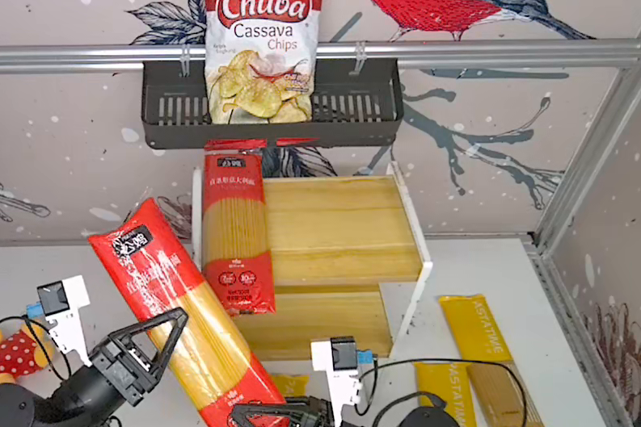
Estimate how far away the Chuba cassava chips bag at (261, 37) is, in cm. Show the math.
Actual span ≈ 17.0 cm
Endpoints: (204, 37), (318, 37)
Span in the image = 318 - 204 = 114 px
Focal length ≈ 590 px
Depth = focal length × actual span / span in the image = 590 × 17.0 / 114 = 88.0 cm
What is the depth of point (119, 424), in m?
0.607
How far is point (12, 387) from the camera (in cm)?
50.9
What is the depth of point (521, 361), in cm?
105.0
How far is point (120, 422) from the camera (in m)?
0.607
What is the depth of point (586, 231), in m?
1.214
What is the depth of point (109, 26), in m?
0.937
